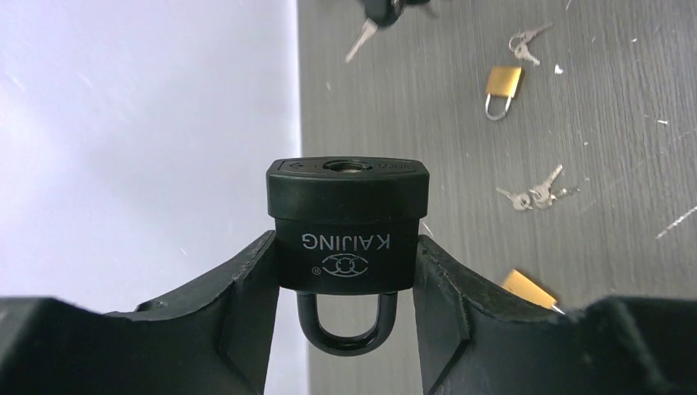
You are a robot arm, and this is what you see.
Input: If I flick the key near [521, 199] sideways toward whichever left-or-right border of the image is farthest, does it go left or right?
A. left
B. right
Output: A
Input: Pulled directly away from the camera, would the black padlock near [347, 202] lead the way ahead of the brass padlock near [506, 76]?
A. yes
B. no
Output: B
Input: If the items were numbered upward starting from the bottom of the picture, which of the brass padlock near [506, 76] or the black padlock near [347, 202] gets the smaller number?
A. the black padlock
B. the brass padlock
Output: A
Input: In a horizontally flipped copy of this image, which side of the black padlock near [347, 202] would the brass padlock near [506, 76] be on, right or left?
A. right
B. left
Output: B
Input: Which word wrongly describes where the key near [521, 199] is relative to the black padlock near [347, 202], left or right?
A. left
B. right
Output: A
